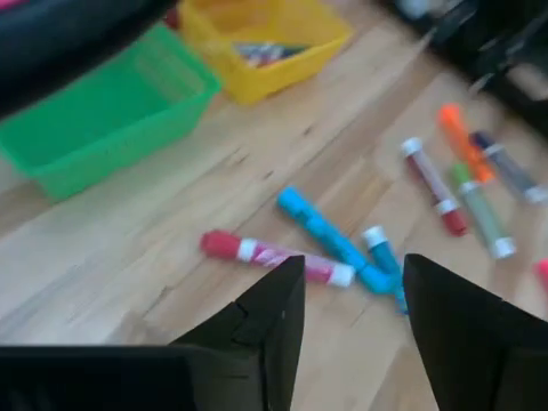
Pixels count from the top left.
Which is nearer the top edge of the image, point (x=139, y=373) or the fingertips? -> The fingertips.
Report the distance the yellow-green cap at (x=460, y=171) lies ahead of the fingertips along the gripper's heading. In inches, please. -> 12.8
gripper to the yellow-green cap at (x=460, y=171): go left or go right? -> right
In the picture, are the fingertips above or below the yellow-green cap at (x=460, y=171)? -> Below.
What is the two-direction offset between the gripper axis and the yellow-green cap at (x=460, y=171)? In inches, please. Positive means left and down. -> (-5.8, +2.0)
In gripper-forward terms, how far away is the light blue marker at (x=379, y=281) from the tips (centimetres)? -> 17.4
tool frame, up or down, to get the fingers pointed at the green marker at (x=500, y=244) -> down
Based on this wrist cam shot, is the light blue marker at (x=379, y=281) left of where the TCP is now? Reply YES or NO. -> NO.
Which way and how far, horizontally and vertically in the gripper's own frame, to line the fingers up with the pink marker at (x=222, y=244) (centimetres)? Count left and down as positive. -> (+8.7, +6.3)
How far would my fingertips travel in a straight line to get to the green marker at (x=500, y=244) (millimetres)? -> 335
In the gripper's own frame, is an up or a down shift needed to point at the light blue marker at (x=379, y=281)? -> down
